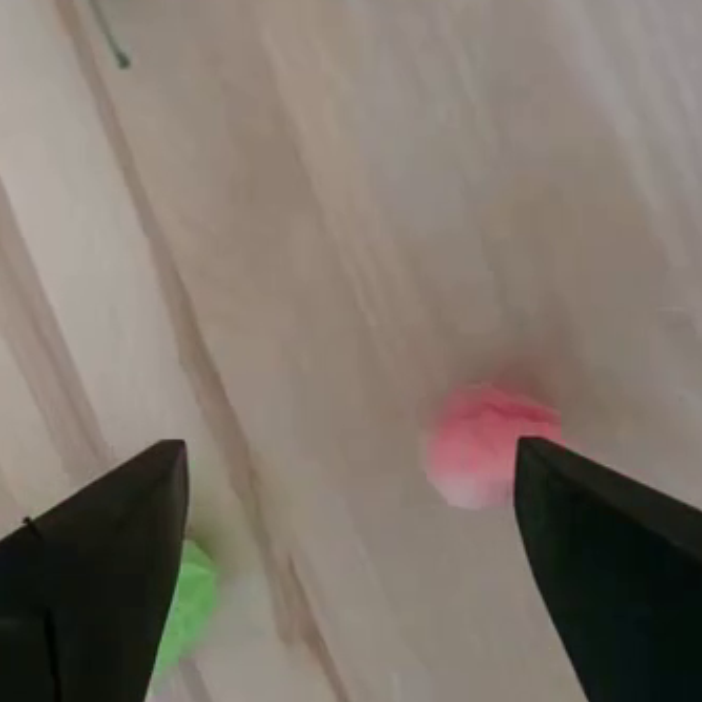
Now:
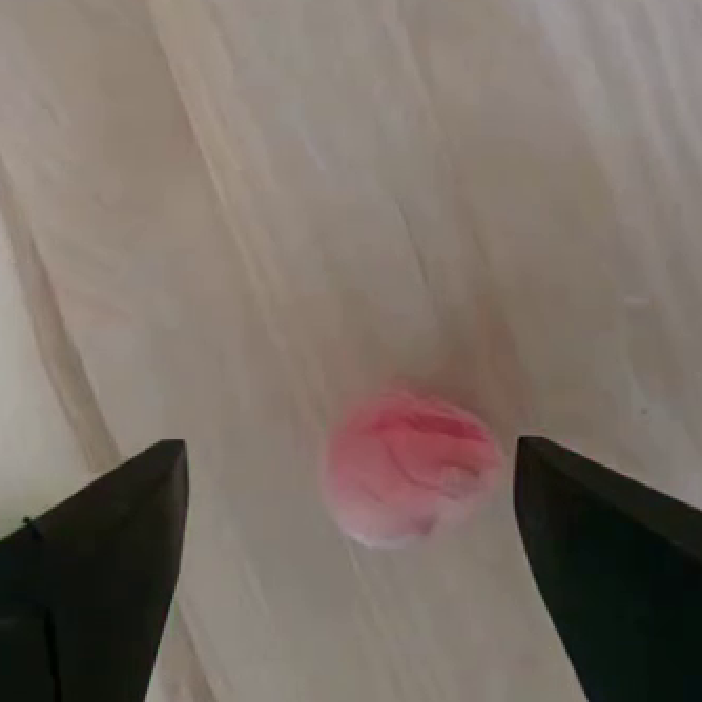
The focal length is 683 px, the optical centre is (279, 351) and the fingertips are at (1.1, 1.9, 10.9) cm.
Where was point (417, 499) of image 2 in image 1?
[502, 472]
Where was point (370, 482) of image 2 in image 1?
[463, 458]
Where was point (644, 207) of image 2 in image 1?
[677, 230]
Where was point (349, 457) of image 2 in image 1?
[445, 438]
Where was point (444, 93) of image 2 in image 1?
[514, 146]
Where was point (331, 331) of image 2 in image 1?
[424, 337]
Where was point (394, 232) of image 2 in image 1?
[474, 257]
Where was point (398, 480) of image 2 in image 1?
[486, 456]
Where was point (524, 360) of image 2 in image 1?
[584, 358]
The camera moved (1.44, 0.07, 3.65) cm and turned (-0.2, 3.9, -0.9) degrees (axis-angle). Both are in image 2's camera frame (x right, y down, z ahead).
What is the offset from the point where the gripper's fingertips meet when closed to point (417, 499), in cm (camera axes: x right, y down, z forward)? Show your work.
Match in image 1: (502, 472)
Lens distortion: small
With the camera's turn undone = (502, 472) rotated by (0.2, -3.9, 0.9) degrees = (450, 470)
Shift in x = 450 - 417 = 33 px
Pixels from centre = 450 - 279 = 171 px
Depth = (focal length · move right - pixels from centre · move ahead) / shift = (683 · 1.44 - 171 · 3.65) / 33 = (983.52 - 624.15) / 33 = 359.37 / 33 = 10.9 cm
Right of the camera = (x - centre x) · depth / focal length = (417 - 279) · 10.9 / 683 = 2.2 cm
Down from the camera = (y - centre y) · depth / focal length = (499 - 351) · 10.9 / 683 = 2.4 cm
Offset = (right, down, depth) - fingertips = (2.2, 2.4, 10.9) - (1.1, 1.9, 10.9) = (1.1, 0.5, 0.0) cm
Between the fingers? yes
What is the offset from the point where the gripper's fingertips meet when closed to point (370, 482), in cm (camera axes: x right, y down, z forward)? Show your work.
Match in image 1: (463, 458)
Lens distortion: small
With the camera's turn undone = (463, 458) rotated by (0.2, -3.9, 0.9) degrees = (412, 456)
Shift in x = 412 - 370 = 42 px
Pixels from centre = 412 - 279 = 133 px
Depth = (focal length · move right - pixels from centre · move ahead) / shift = (683 · 1.44 - 133 · 3.65) / 42 = (983.52 - 485.45) / 42 = 498.07 / 42 = 11.9 cm
Right of the camera = (x - centre x) · depth / focal length = (370 - 279) · 11.9 / 683 = 1.6 cm
Down from the camera = (y - centre y) · depth / focal length = (482 - 351) · 11.9 / 683 = 2.3 cm
Offset = (right, down, depth) - fingertips = (1.6, 2.3, 11.9) - (1.1, 1.9, 10.9) = (0.5, 0.4, 1.0) cm
Between the fingers? maybe
